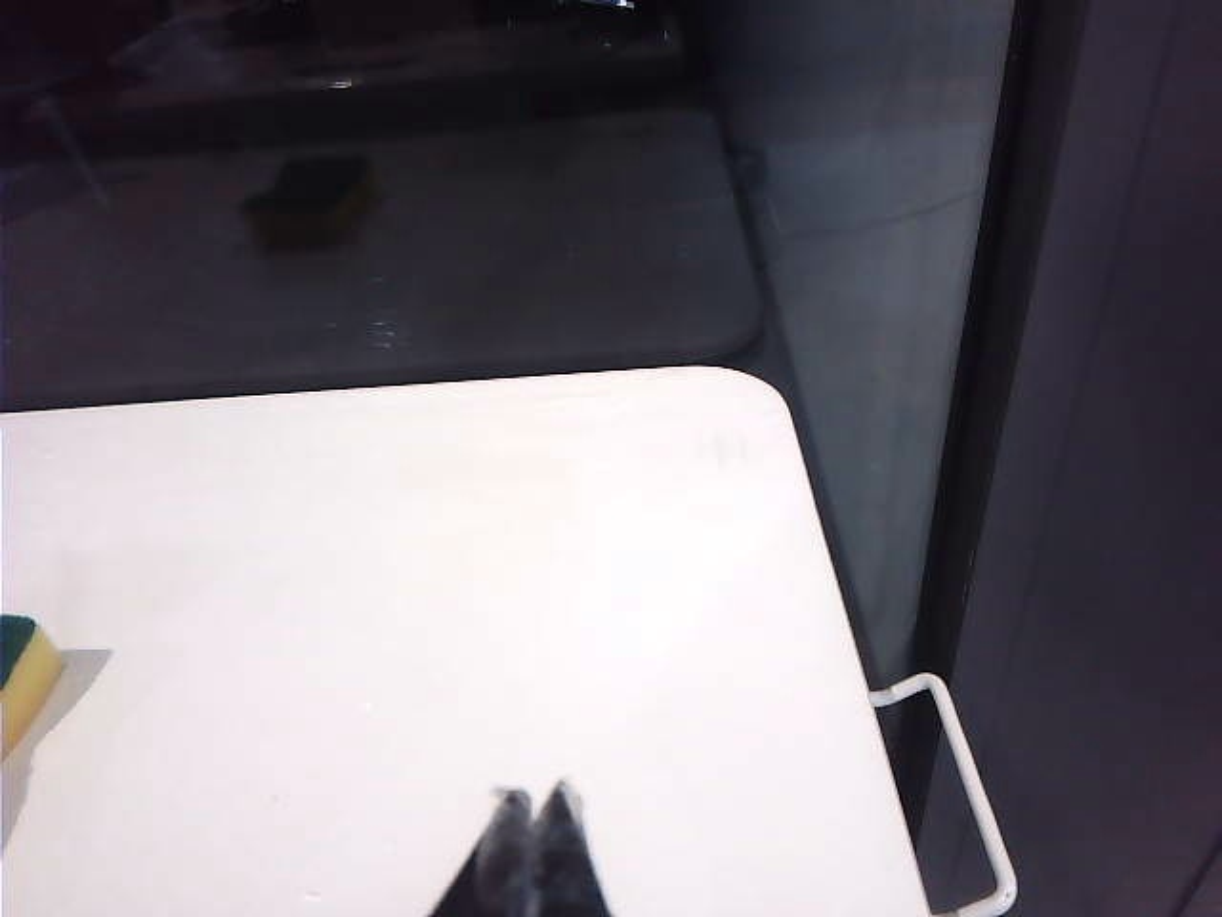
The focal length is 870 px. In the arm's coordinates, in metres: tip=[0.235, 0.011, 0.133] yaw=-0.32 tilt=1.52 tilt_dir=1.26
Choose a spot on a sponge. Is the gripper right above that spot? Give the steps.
Sponge: at (31, 667)
Where the gripper would land: below the picture
Error right in the picture ≈ -0.221 m
Error up in the picture ≈ 0.153 m
Picture right, in the arm's axes = (cos(yaw), sin(yaw)) = (cos(-0.32), sin(-0.32)) = (0.949, -0.315)
Picture up, in the arm's axes = (-sin(yaw), cos(yaw)) = (0.315, 0.949)
Move = error right × picture right + error up × picture up = -0.221 × (0.949, -0.315) + 0.153 × (0.315, 0.949) = (-0.162, 0.215) m
New position = tip + move = (0.235, 0.011) + (-0.162, 0.215) = (0.073, 0.226) m
Length of the move = √((-0.162)² + 0.215²) = 0.269 m
Lined up (within 0.02 m)? 0.269 ≥ 0.02, so no
